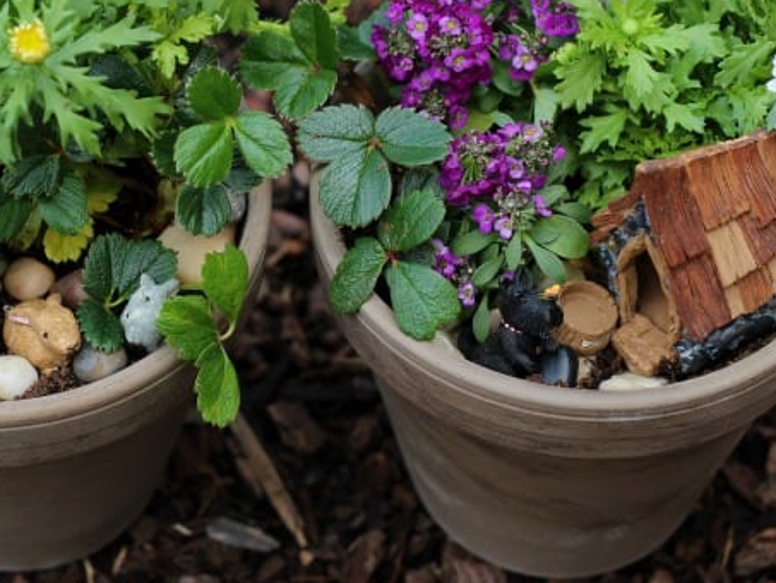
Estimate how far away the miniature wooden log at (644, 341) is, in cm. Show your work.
Opposite edges: (619, 326), (669, 362)
Real size ≈ 2.1 cm
Size in pixels = √((669 − 619)² + (362 − 326)²) = 62 px
Focal length ≈ 2710 px
Distance = focal length × real size / size in pixels = 2710 × 2.1 / 62 = 91.8 cm
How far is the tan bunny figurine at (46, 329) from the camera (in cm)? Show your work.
Opposite edges: (47, 295), (47, 374)
Real size ≈ 2.7 cm
Size in pixels = 374 − 295 = 79 px
Distance = focal length × real size / size in pixels = 2710 × 2.7 / 79 = 92.6 cm
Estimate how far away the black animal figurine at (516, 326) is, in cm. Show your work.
Opposite edges: (464, 353), (574, 353)
Real size ≈ 3.8 cm
Size in pixels = 574 − 464 = 110 px
Distance = focal length × real size / size in pixels = 2710 × 3.8 / 110 = 93.6 cm
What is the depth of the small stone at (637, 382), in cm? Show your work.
Opposite edges: (599, 383), (667, 381)
Real size ≈ 2.3 cm
Size in pixels = √((667 − 599)² + (383 − 381)²) = 68 px
Distance = focal length × real size / size in pixels = 2710 × 2.3 / 68 = 91.7 cm
